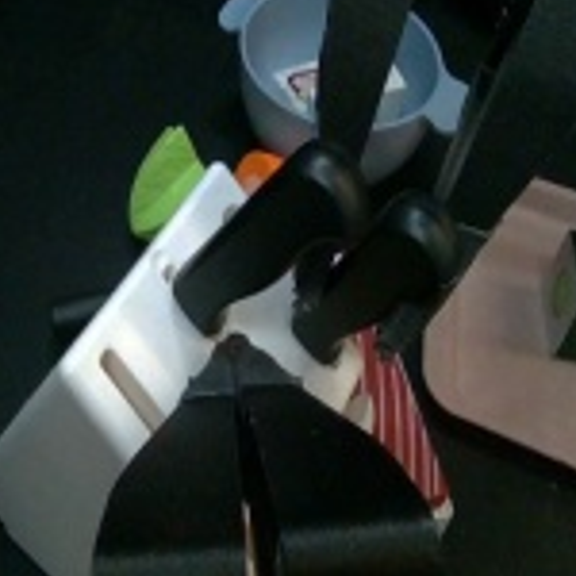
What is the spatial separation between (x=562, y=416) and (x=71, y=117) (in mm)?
312

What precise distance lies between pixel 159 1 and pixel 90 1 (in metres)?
0.054

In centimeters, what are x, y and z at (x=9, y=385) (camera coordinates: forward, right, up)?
(27.9, -13.5, -3.6)

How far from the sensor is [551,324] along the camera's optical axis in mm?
321

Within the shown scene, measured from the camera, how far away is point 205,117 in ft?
1.287

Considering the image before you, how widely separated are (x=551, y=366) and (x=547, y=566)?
0.080 meters

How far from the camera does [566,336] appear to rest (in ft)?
0.999

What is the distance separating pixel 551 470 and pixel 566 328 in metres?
0.053

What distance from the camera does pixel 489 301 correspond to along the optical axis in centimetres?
33.1

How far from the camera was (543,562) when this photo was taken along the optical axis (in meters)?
0.264

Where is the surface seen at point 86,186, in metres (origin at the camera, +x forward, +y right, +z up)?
(0.351, -0.121, 0.046)

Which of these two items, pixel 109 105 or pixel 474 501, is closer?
pixel 474 501

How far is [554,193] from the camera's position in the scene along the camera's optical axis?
0.373 meters

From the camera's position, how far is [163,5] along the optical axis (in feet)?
1.500

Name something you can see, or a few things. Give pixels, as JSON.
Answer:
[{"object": "white block", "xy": [151, 401]}]

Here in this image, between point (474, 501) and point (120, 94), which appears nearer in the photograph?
point (474, 501)

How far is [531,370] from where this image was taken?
311 millimetres
